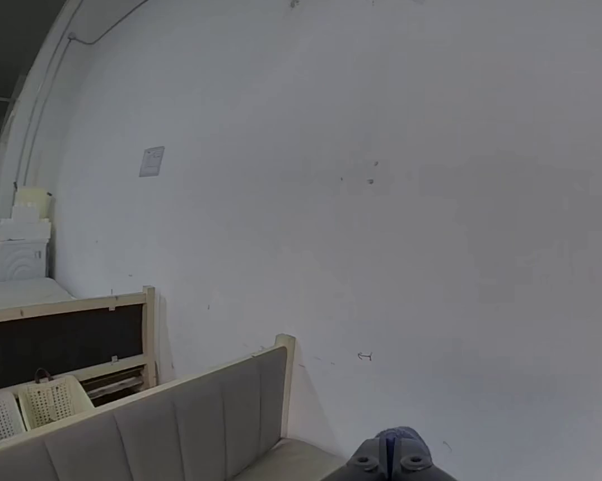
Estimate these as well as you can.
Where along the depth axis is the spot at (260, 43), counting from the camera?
I'd estimate 1.331m.
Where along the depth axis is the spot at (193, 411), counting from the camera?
I'd estimate 0.679m.
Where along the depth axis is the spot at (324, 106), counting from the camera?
I'd estimate 1.095m.
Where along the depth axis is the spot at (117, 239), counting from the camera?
I'd estimate 1.853m.
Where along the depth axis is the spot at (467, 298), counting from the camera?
I'd estimate 0.781m.
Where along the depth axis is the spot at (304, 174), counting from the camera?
I'd estimate 1.109m.
